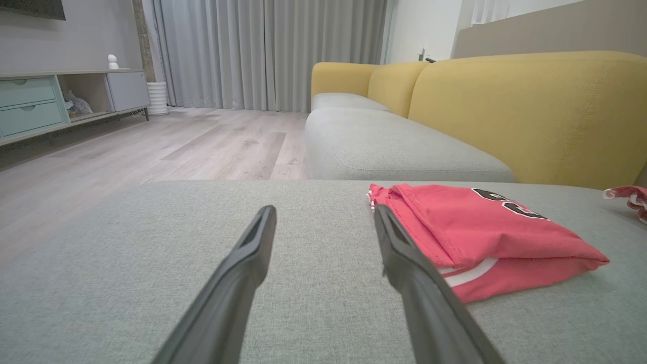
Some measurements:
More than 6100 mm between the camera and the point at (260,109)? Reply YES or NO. NO.
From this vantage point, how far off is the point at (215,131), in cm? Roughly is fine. 225 cm.
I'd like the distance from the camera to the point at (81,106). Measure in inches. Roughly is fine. 73 in.
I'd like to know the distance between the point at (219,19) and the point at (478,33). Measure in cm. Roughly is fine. 301 cm.
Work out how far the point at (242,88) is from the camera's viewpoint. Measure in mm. 3388 mm.
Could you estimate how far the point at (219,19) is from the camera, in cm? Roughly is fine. 304 cm.
